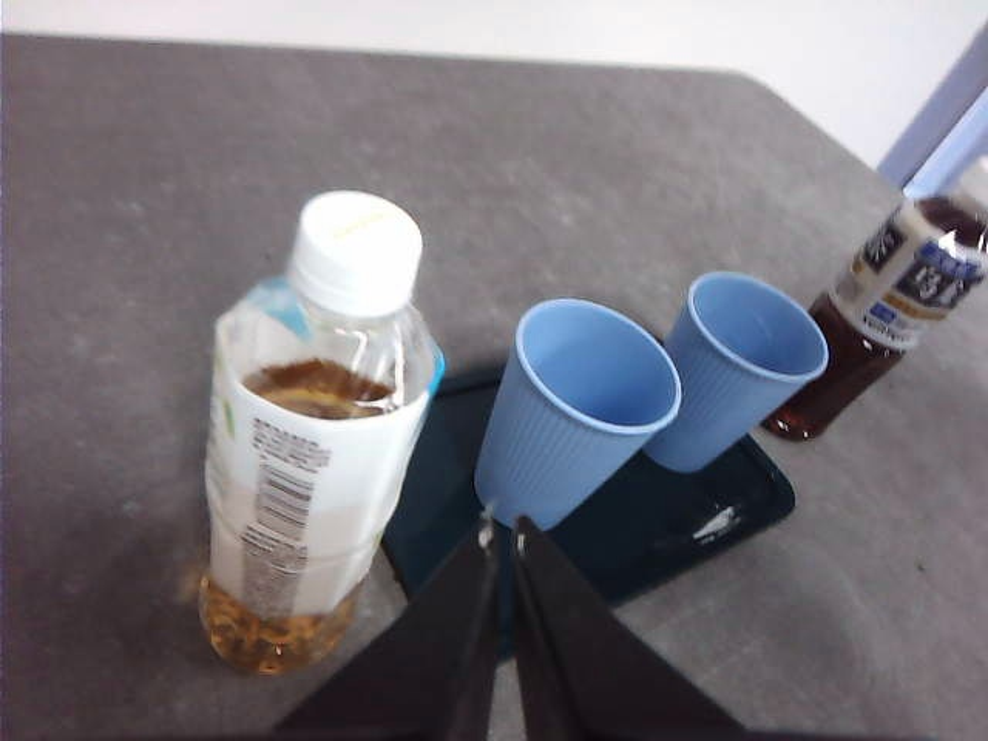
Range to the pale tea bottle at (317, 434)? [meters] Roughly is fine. Maybe 0.18 m.
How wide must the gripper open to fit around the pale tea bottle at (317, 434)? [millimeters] It's about 60 mm across.
